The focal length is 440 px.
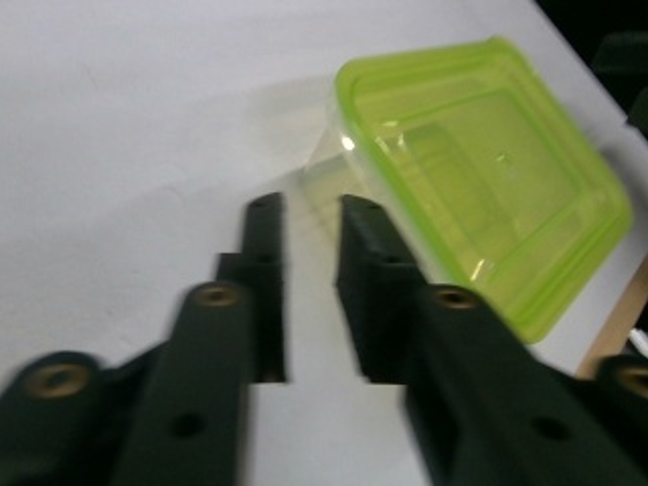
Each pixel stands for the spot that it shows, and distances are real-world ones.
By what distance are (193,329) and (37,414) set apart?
0.02 metres

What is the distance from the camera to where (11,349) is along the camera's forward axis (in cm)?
10.6

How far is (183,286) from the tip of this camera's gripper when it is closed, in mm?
55

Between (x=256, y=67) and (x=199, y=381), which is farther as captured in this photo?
(x=256, y=67)

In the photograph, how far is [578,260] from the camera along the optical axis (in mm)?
192

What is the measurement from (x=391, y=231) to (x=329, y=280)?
8.2 cm

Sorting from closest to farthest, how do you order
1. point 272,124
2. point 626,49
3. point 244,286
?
1. point 244,286
2. point 272,124
3. point 626,49

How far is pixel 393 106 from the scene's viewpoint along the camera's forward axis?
0.562 feet

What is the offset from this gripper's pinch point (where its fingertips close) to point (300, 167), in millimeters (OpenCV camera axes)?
(-5, -28, 83)

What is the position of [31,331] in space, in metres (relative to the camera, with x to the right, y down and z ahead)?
(-0.078, 0.024, 0.110)

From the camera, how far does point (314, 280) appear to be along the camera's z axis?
0.17m

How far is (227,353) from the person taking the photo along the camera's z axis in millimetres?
60

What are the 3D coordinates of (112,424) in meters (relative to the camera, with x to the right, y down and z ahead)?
(-0.028, 0.024, 0.055)

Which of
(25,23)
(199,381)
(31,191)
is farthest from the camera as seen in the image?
(25,23)

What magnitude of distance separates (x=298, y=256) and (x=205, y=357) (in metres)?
0.11

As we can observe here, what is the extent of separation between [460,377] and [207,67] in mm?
171

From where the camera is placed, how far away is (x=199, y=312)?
6.9 centimetres

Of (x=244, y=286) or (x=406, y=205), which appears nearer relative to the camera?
(x=244, y=286)

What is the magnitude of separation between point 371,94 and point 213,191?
2.64 inches

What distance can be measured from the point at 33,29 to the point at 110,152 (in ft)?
0.18

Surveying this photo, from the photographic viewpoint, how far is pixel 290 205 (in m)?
0.18

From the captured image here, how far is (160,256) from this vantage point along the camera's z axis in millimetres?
139

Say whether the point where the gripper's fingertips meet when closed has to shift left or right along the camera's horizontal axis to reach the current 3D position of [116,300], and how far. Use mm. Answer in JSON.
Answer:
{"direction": "left", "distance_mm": 56}

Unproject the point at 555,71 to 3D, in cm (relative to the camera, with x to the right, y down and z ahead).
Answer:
(20.7, -15.4, 41.5)

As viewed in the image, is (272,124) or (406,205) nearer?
(406,205)

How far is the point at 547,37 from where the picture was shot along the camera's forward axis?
44.5cm

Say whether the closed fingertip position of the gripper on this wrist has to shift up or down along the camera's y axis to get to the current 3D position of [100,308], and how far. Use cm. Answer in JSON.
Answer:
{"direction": "down", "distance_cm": 2.4}
